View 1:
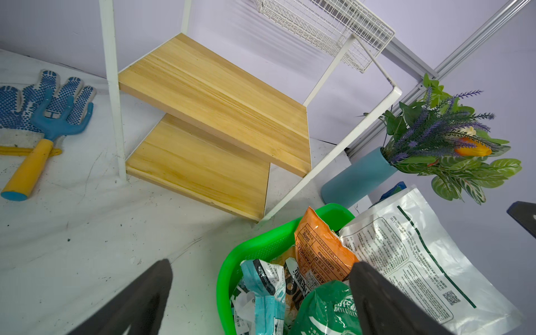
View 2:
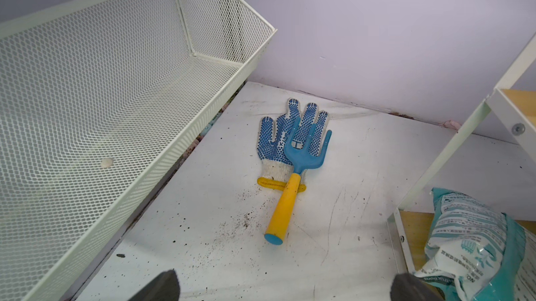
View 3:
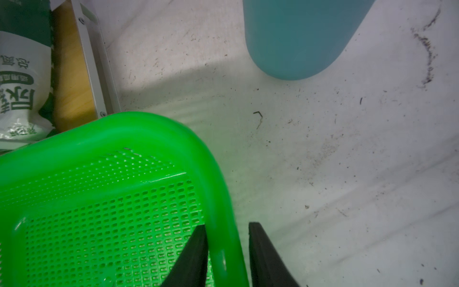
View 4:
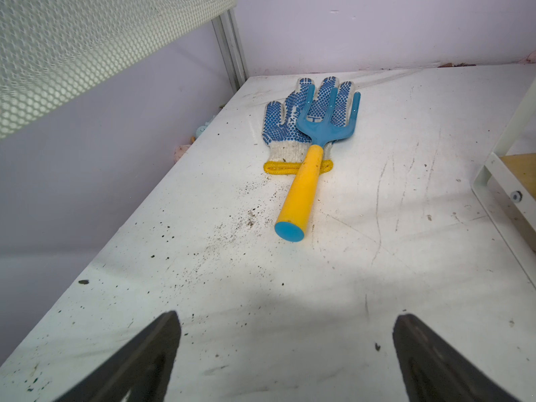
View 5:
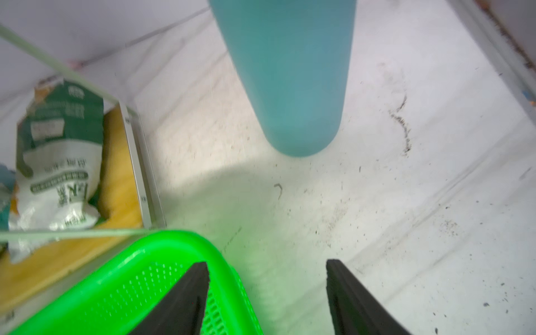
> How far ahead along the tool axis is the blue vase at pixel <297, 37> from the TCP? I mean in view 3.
about 6.8 cm
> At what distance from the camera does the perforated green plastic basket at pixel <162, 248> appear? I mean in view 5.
about 15.6 cm
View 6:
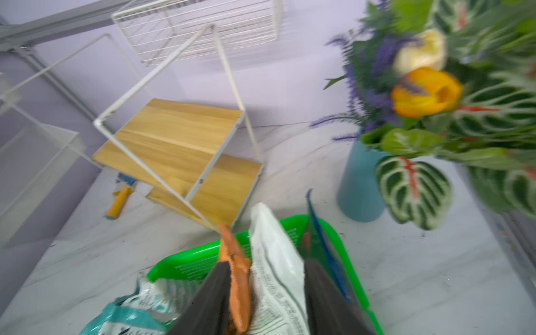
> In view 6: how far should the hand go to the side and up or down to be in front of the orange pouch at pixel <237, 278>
left: 3.9 cm / down: 16.8 cm
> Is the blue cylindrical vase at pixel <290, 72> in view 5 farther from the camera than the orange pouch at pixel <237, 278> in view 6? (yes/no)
no
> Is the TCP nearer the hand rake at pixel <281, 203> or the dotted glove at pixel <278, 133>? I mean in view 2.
the hand rake
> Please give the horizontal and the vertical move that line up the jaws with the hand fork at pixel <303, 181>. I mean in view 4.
right: 1.2 cm / up: 0.8 cm
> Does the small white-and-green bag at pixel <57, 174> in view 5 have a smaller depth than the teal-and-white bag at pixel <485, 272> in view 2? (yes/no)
no
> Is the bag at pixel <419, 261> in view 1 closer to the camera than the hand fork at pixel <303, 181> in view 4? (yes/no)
no
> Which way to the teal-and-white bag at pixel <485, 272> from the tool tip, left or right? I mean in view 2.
right
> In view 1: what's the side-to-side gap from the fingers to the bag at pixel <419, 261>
right: 24.6 cm
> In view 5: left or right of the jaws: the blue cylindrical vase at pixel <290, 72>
right
